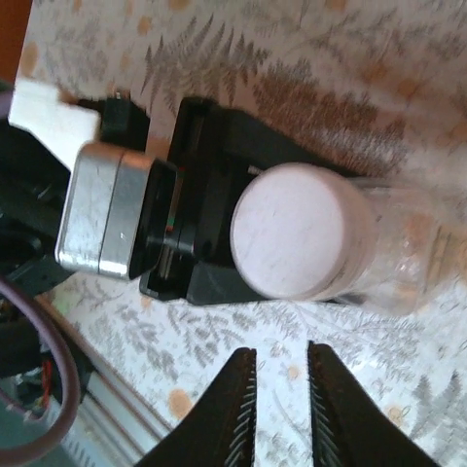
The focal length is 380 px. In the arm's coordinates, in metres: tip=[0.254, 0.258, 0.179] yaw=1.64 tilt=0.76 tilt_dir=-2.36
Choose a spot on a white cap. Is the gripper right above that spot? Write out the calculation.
White cap: pixel (304, 224)
Going straight down, the gripper lands at: (422, 303)
Gap right in the picture: about 0.002 m
Gap up in the picture: about 0.036 m
Picture right, in the arm's axes = (cos(yaw), sin(yaw)) = (cos(1.64), sin(1.64)) = (-0.069, 0.998)
Picture up, in the arm's axes = (-sin(yaw), cos(yaw)) = (-0.998, -0.069)
Move = gap right * picture right + gap up * picture up = 0.002 * (-0.069, 0.998) + 0.036 * (-0.998, -0.069) = (-0.036, 0.000) m
Target = tip + move = (0.254, 0.258) + (-0.036, 0.000) = (0.218, 0.258) m
Distance to move = sqrt((-0.036)^2 + 0.000^2) = 0.036 m
Lined up (within 0.02 m)? 0.036 >= 0.02, so no
